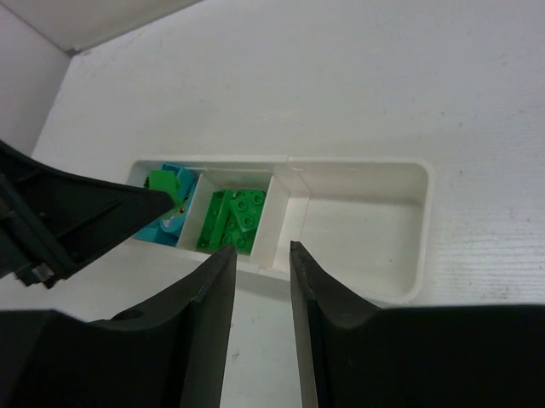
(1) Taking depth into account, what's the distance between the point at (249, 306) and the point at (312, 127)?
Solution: 7.5 inches
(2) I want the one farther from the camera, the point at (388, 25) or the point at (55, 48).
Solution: The point at (55, 48)
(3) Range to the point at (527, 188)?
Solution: 9.5 inches
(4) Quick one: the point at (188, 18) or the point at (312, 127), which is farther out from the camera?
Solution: The point at (188, 18)
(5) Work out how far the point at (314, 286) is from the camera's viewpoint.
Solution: 3.7 inches
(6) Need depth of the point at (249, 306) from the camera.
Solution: 12.3 inches
